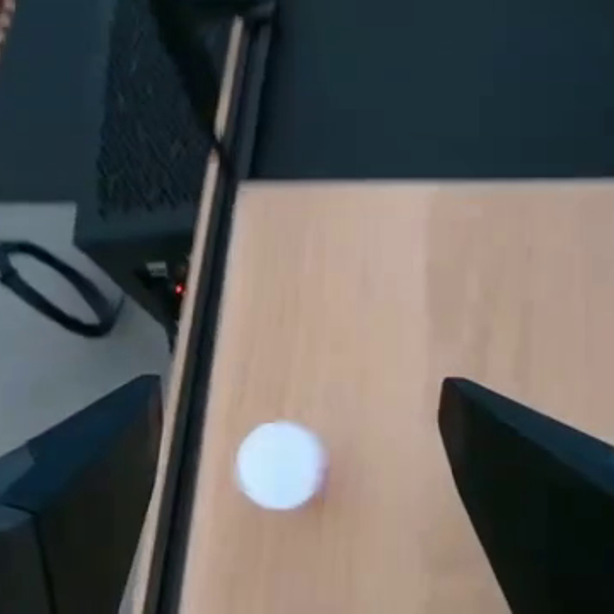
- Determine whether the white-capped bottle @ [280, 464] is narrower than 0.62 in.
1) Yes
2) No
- 2
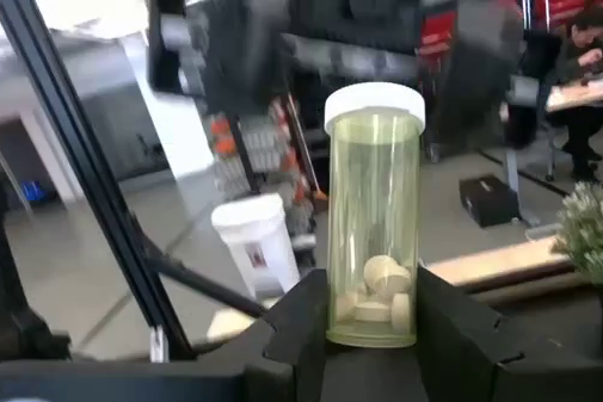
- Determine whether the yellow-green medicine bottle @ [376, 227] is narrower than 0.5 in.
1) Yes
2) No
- 2
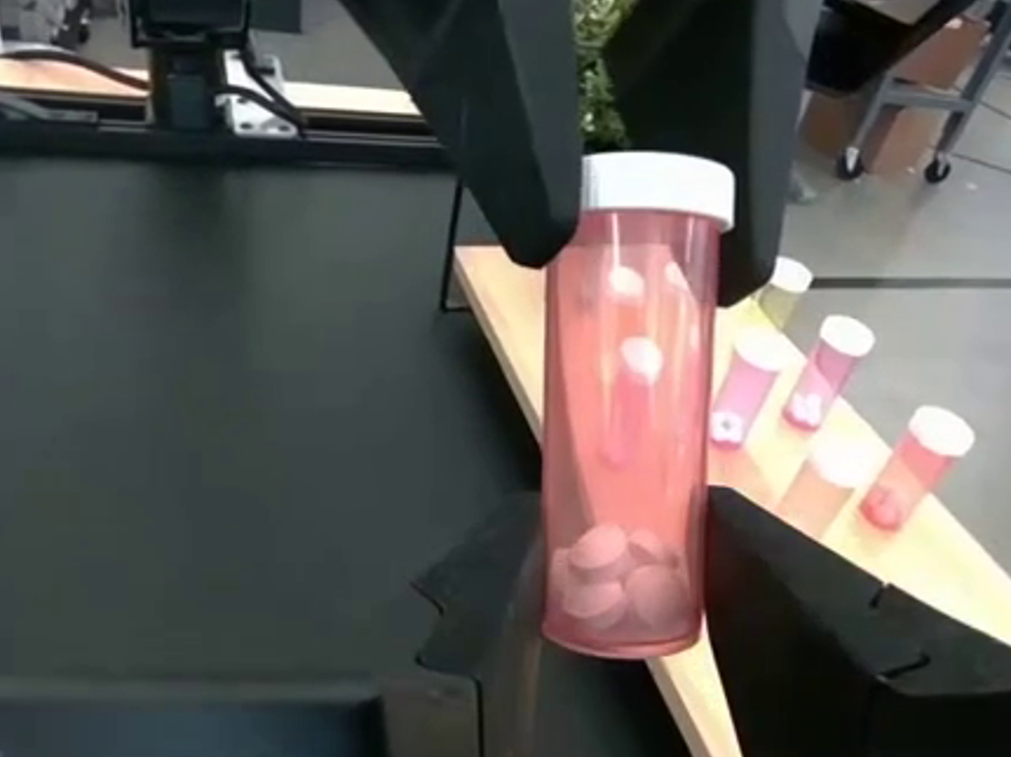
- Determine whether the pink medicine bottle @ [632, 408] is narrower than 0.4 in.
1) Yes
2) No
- 2
